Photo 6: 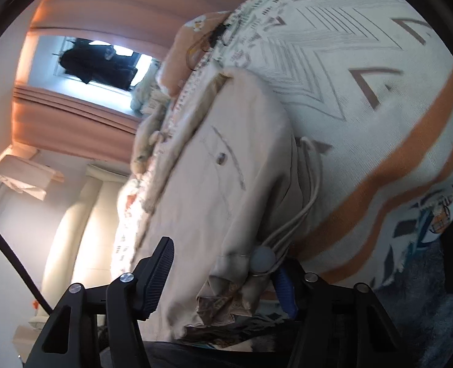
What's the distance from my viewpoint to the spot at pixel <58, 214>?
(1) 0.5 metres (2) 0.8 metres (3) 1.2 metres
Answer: (3)
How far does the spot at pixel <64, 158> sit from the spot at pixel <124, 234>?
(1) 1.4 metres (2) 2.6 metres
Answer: (1)
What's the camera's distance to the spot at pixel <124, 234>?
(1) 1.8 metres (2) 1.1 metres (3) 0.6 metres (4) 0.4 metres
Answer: (2)
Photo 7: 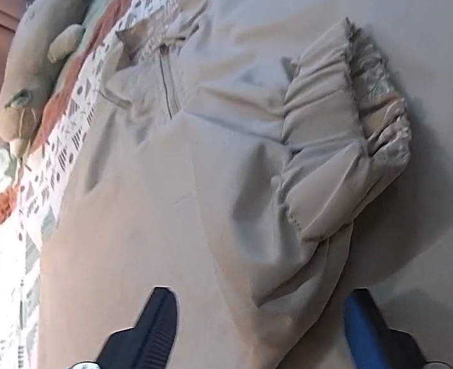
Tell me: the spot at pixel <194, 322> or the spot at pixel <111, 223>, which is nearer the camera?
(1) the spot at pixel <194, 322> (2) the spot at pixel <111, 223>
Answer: (1)
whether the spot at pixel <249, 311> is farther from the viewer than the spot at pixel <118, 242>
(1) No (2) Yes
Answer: (1)
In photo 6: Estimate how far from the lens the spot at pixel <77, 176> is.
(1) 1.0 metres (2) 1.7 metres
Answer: (2)
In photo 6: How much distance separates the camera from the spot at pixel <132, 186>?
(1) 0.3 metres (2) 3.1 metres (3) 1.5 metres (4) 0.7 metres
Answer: (3)
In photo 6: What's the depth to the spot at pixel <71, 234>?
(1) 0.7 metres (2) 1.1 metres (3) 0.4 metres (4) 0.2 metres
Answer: (2)
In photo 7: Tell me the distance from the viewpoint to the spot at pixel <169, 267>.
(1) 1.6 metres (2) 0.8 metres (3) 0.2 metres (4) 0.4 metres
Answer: (3)
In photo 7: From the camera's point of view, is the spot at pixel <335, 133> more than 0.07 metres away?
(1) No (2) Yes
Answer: (2)
